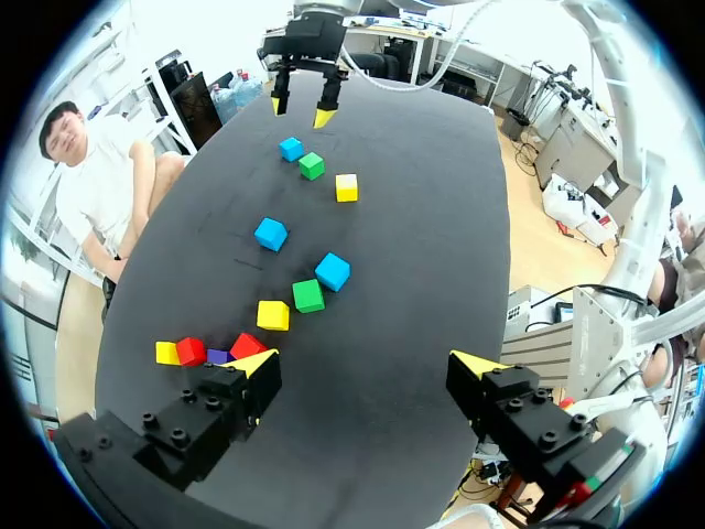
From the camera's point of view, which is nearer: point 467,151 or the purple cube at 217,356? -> The purple cube at 217,356 is closer.
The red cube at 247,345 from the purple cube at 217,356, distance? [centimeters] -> Around 4.5 centimetres, point to point.
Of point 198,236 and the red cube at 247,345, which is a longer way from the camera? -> Point 198,236 is farther.
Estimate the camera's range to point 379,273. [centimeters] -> Looks like 30.0 centimetres.
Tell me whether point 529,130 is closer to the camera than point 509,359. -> nope
